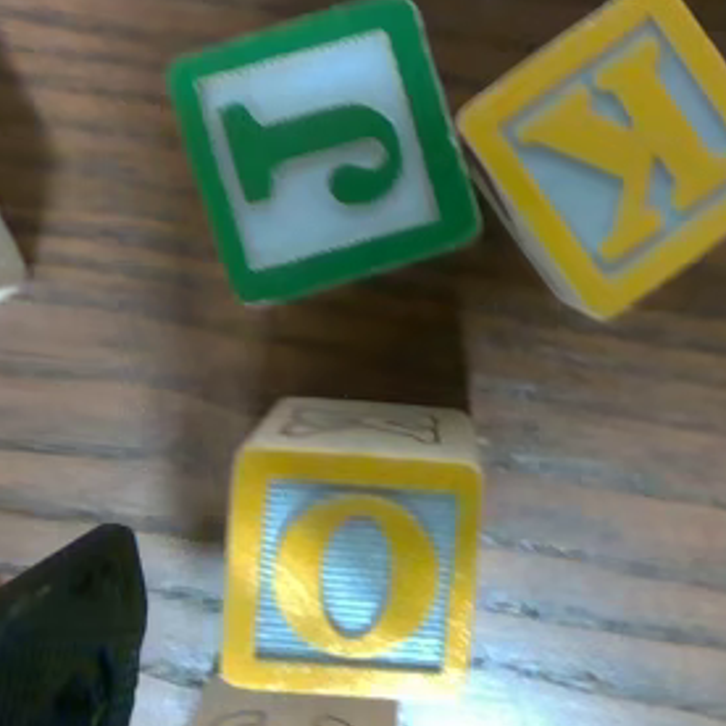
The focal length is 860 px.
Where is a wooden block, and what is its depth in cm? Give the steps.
Location: (632, 159)
Edges: (548, 44), (696, 258)
Span in pixels = sqrt((696 - 548)**2 + (258 - 44)**2) = 260 px
Real span ~ 3.0 cm
Distance = focal length * real span / span in pixels = 860 * 3.0 / 260 = 9.9 cm
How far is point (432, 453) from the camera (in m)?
0.105
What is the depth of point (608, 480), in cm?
13.3
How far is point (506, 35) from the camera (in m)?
0.129
